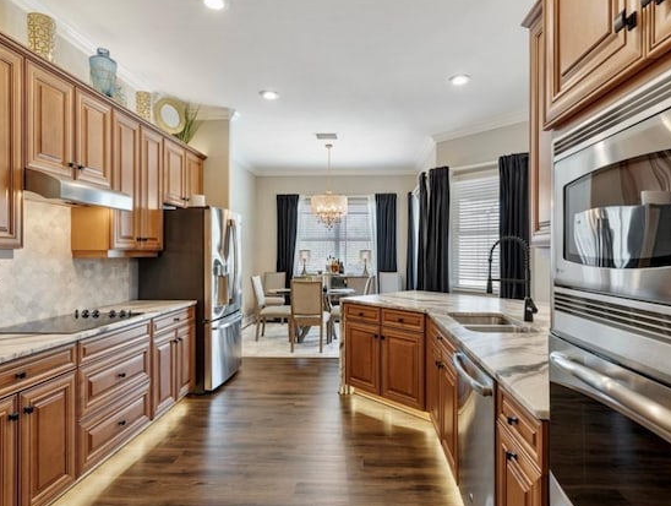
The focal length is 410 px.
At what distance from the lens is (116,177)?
3068 mm

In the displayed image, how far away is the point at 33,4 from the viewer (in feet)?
8.46

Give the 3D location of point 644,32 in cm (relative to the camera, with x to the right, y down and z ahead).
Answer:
(57, -40, 73)

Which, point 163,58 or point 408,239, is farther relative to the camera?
point 408,239

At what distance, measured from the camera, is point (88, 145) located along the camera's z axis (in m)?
2.75

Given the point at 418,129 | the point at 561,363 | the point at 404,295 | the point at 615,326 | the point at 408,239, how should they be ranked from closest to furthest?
the point at 615,326
the point at 561,363
the point at 404,295
the point at 418,129
the point at 408,239

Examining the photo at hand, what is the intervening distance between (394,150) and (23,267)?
4838mm

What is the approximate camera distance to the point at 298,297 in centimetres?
542

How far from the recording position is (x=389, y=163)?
7099 mm

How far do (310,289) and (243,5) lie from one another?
3.50m

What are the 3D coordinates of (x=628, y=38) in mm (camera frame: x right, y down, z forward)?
(575, -420, 780)

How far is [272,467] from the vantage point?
8.35 ft

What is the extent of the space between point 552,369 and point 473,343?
93 centimetres

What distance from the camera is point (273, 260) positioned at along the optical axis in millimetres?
7967

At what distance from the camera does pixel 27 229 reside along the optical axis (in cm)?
260

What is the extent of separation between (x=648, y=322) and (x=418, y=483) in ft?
6.75

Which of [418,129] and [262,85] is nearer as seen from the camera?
[262,85]

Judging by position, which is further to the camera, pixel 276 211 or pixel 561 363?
pixel 276 211

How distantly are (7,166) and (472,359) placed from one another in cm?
248

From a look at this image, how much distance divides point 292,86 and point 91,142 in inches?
69.8

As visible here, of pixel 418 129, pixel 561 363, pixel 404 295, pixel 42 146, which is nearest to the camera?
pixel 561 363

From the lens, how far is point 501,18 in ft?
8.65

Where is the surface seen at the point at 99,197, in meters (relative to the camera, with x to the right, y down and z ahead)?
(-1.48, -0.35, 2.60)
